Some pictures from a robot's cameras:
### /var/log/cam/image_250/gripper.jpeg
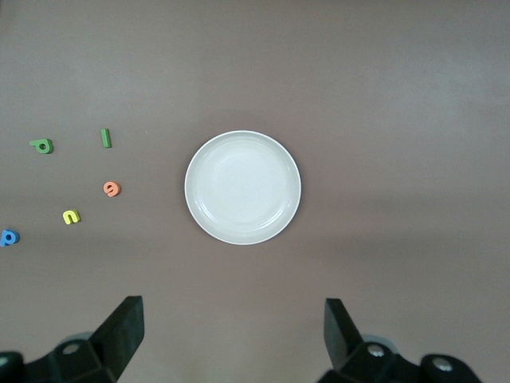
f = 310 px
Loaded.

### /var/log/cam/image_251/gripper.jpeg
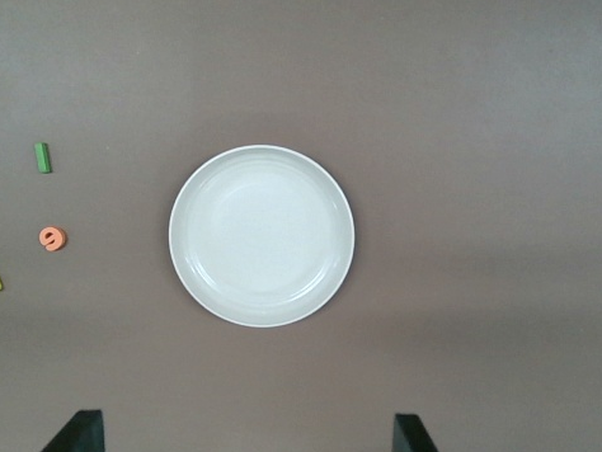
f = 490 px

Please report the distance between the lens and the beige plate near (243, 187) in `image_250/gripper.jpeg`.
544 millimeters.
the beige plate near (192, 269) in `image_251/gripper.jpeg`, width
199 millimeters.
